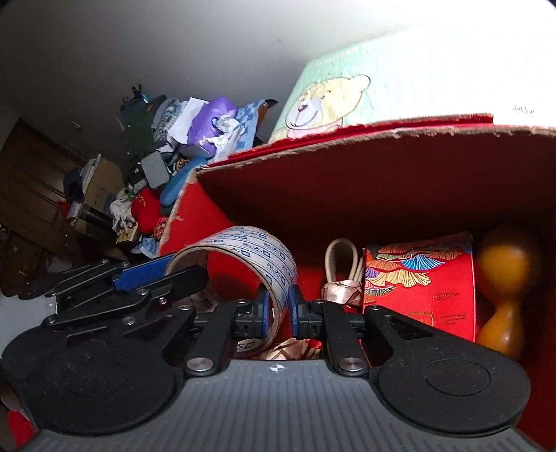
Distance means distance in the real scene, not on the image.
The distance separating the point at 91,145 and the point at 412,93 is roughly 1893 mm.
The camera sees the point at 316,128 at a depth of 371 mm.
Measured in 3D, the distance from the point at 168,213 to the point at 269,74 is 429 mm.
The z-distance from the camera to the point at 168,213 is 597 mm.
